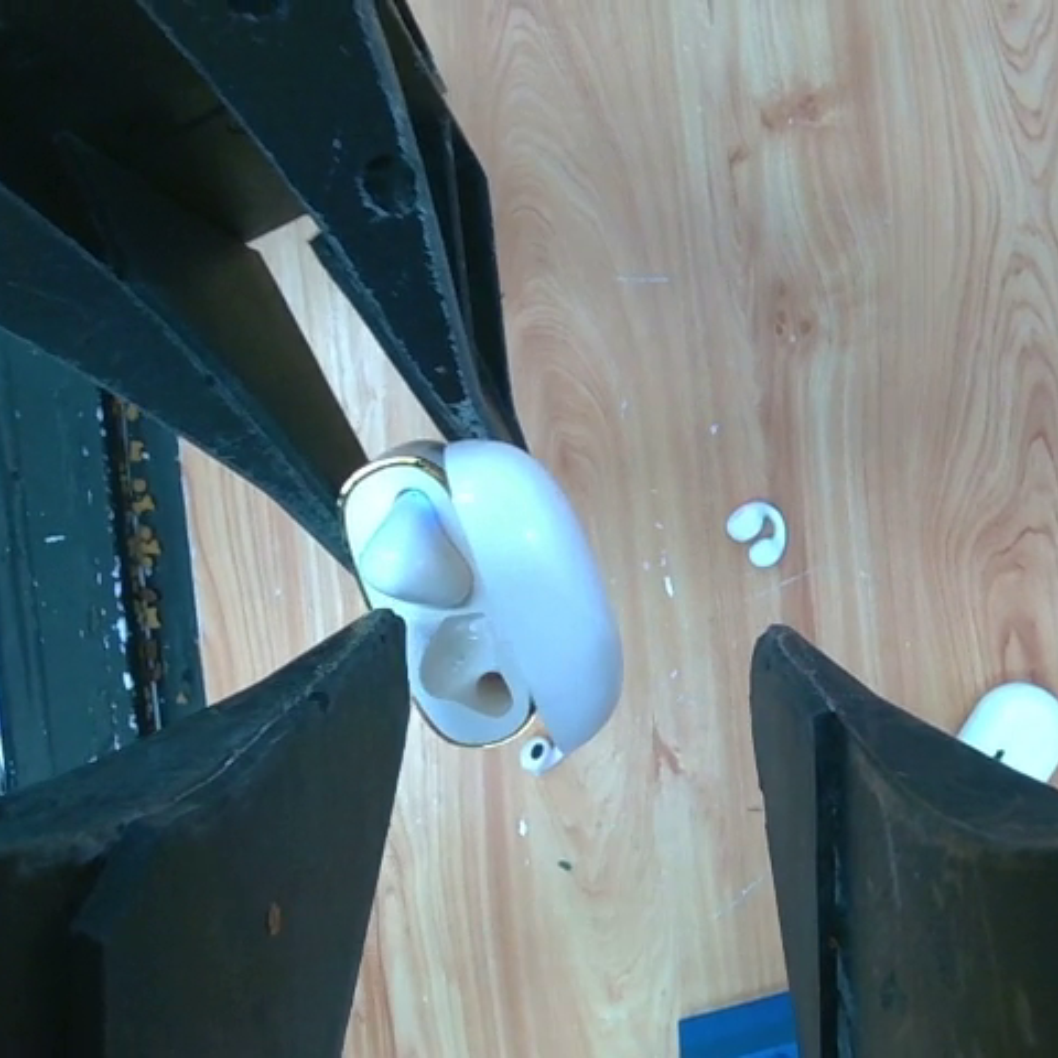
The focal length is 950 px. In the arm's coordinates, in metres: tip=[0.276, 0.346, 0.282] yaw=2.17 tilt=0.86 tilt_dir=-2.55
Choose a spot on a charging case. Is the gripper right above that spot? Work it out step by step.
Charging case: at (470, 552)
Spot straight below the gripper: (576, 637)
Gap right in the picture ≈ -0.017 m
Gap up in the picture ≈ 0.013 m
Picture right, in the arm's axes = (cos(yaw), sin(yaw)) = (cos(2.17), sin(2.17)) = (-0.564, 0.826)
Picture up, in the arm's axes = (-sin(yaw), cos(yaw)) = (-0.826, -0.564)
Move = gap right × picture right + gap up × picture up = -0.017 × (-0.564, 0.826) + 0.013 × (-0.826, -0.564) = (-0.001, -0.021) m
Goal = tip + move = (0.276, 0.346) + (-0.001, -0.021) = (0.275, 0.325) m
Length of the move = √((-0.001)² + (-0.021)²) = 0.021 m
Lined up (within 0.02 m)? 0.021 ≥ 0.02, so no
